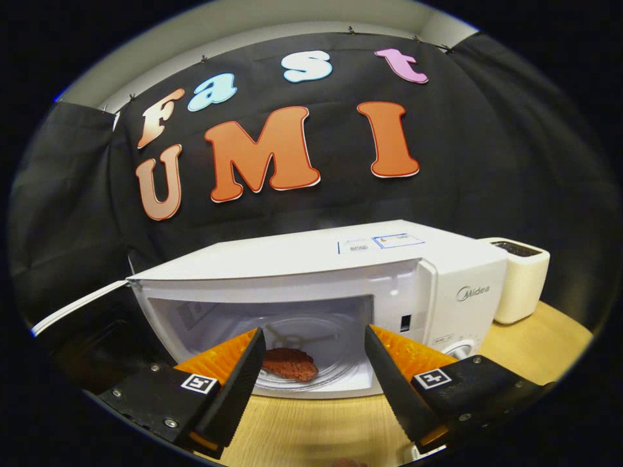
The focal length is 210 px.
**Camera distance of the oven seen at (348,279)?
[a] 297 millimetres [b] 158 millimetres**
b

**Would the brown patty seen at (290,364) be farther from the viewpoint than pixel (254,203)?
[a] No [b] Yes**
a

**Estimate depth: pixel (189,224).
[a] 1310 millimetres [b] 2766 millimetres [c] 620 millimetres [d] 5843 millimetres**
c

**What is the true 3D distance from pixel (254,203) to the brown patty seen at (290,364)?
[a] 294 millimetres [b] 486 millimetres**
b

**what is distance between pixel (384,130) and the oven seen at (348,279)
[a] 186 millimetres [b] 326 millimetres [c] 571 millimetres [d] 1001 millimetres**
c

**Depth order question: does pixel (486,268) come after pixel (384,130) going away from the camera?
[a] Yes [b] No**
b

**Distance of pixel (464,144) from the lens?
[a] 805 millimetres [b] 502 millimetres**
b

